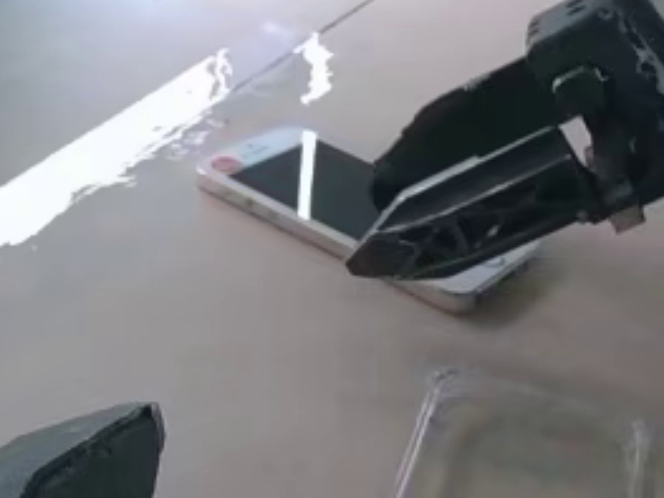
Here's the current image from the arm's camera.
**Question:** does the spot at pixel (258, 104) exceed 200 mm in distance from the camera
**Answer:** Yes

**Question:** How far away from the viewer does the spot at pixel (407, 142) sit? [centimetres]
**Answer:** 29.9

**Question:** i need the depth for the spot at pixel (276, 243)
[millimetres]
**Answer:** 320

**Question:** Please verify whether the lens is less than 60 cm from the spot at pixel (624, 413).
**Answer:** Yes

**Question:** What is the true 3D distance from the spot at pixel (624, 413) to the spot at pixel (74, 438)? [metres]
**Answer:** 0.210

